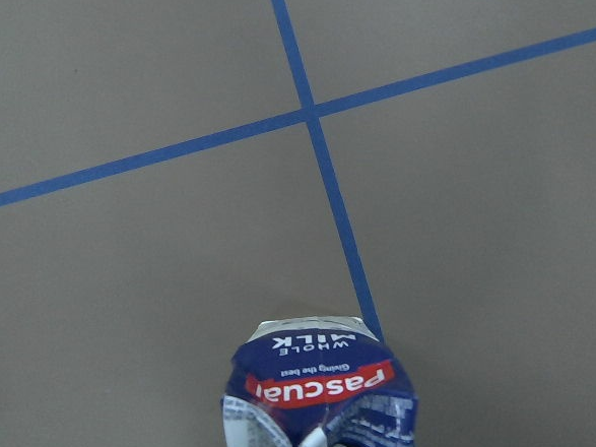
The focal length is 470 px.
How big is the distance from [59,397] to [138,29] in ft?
0.923

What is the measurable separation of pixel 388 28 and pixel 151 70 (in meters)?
0.183

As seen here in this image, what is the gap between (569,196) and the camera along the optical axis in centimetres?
34.8

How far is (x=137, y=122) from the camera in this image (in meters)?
0.358

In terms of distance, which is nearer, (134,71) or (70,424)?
(70,424)

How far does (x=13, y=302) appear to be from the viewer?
1.127 ft

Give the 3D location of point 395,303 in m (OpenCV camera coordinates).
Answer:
(0.070, 0.057, 0.340)

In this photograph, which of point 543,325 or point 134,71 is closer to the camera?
point 543,325

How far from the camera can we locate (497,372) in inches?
13.14

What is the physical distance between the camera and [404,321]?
13.33 inches

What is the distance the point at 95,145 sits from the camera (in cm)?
35.6

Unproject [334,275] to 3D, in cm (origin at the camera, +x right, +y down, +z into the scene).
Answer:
(2.7, 3.8, 34.3)

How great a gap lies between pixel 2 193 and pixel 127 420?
19.3cm

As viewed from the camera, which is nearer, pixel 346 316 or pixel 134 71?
pixel 346 316

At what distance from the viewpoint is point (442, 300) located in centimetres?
34.0

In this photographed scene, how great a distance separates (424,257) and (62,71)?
309 millimetres

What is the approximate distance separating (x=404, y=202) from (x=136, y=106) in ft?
0.703

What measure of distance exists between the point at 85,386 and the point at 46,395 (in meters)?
0.030

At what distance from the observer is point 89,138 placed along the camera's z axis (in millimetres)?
357

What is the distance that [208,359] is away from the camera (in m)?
0.337

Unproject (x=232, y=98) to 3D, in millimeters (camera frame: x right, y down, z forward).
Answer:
(-50, -95, 359)
